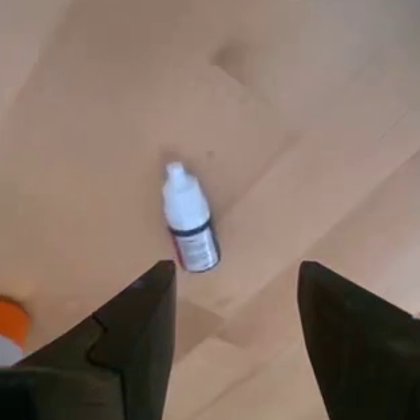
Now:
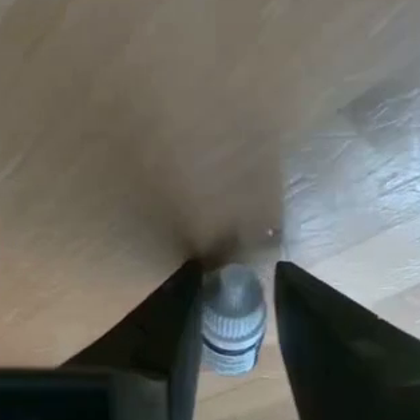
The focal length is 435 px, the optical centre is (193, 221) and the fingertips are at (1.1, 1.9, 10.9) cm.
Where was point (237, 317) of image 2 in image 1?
[180, 193]
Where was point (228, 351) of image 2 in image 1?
[184, 231]
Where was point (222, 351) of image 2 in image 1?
[180, 232]
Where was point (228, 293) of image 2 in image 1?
[172, 176]
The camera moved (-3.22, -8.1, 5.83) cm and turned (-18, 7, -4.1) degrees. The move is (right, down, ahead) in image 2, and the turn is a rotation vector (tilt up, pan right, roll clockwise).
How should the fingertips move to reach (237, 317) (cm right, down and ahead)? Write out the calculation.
Match in image 1: (180, 193)
Lens distortion: small
Corrected for the turn = (180, 193) rotated by (18, -7, 4.1) degrees = (130, 44)
Shift in y = 44 - 317 = -273 px
Pixels from centre = 44 - 221 = -177 px
Depth = (focal length * move down - pixels from centre * move ahead) / shift = (435 * (-8.1) - (-177) * 5.83) / (-273) = (-3523.5 - (-1031.91)) / (-273) = -2491.59 / (-273) = 9.1 cm
Right of the camera = (x - centre x) * depth / focal length = (237 - 193) * 9.1 / 435 = 0.9 cm
Down from the camera = (y - centre y) * depth / focal length = (317 - 221) * 9.1 / 435 = 2.0 cm
From the fingertips = (right, down, depth) - fingertips = (0.9, 2.0, 9.1) - (1.1, 1.9, 10.9) = (-0.2, 0.1, -1.8) cm
Between the fingers? yes
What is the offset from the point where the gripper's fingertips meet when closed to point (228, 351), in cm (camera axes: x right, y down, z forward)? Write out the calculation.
Match in image 1: (184, 231)
Lens distortion: small
Corrected for the turn = (184, 231) rotated by (18, -7, 4.1) degrees = (133, 87)
Shift in y = 87 - 351 = -264 px
Pixels from centre = 87 - 221 = -134 px
Depth = (focal length * move down - pixels from centre * move ahead) / shift = (435 * (-8.1) - (-134) * 5.83) / (-264) = (-3523.5 - (-781.22)) / (-264) = -2742.28 / (-264) = 10.4 cm
Right of the camera = (x - centre x) * depth / focal length = (228 - 193) * 10.4 / 435 = 0.8 cm
Down from the camera = (y - centre y) * depth / focal length = (351 - 221) * 10.4 / 435 = 3.1 cm
From the fingertips = (right, down, depth) - fingertips = (0.8, 3.1, 10.4) - (1.1, 1.9, 10.9) = (-0.3, 1.2, -0.5) cm
Between the fingers? maybe
